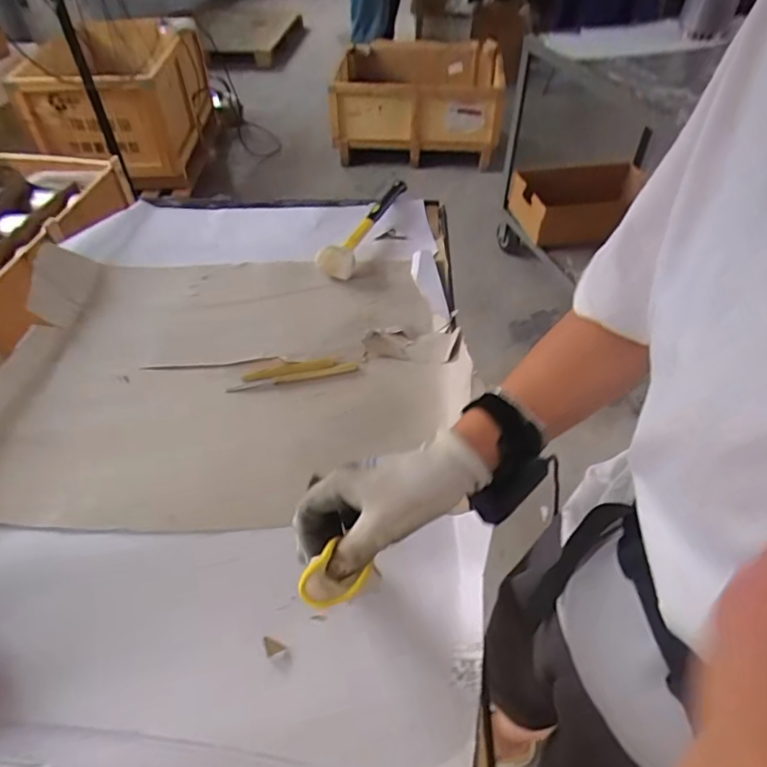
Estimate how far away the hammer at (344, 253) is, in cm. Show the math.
Edges: (399, 180), (336, 280)
Real span parallel to the image plane ≈ 21.1 cm
Span in pixels = sqrt((399 - 336)^2 + (280 - 180)^2) = 118 px
Focal length ≈ 540 px
Depth = focal length * real span / span in pixels = 540 * 21.1 / 118 = 96.6 cm
